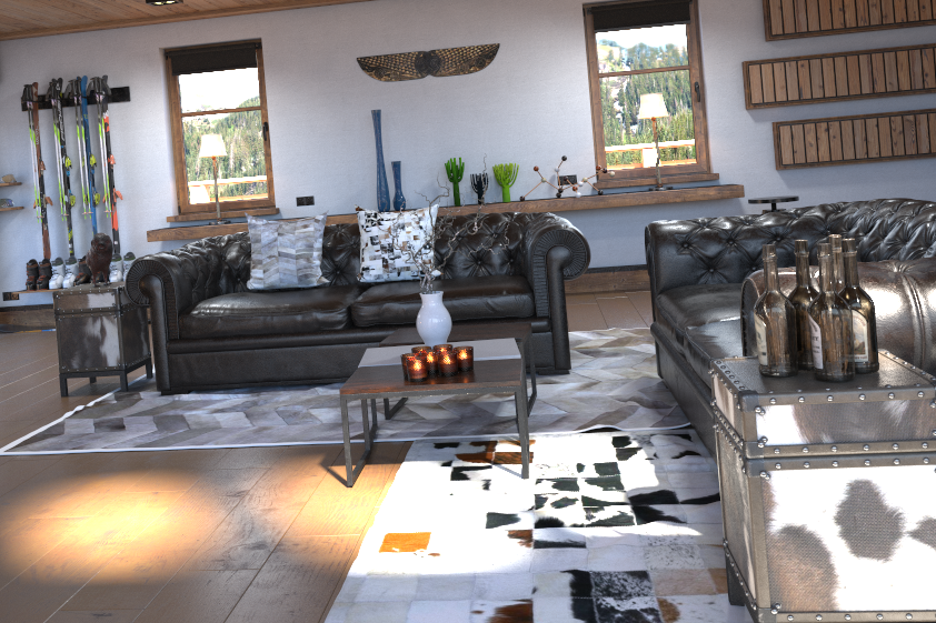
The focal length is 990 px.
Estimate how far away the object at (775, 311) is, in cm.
215.5
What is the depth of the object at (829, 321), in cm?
207.7
